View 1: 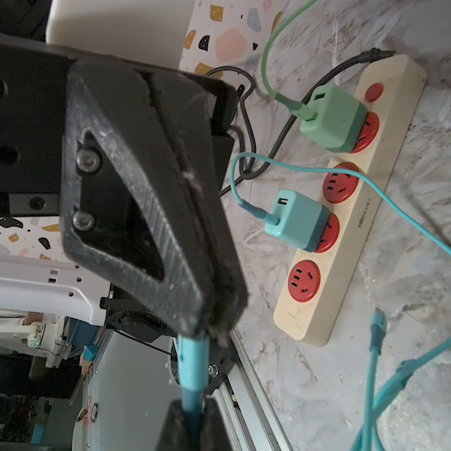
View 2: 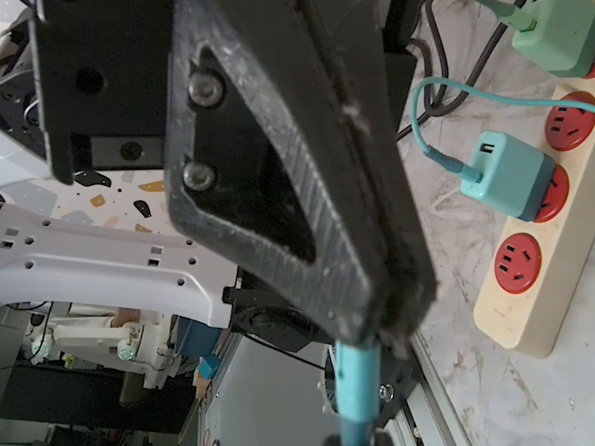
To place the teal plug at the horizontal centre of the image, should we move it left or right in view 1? Left
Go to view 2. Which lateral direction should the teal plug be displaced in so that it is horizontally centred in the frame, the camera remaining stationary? Left
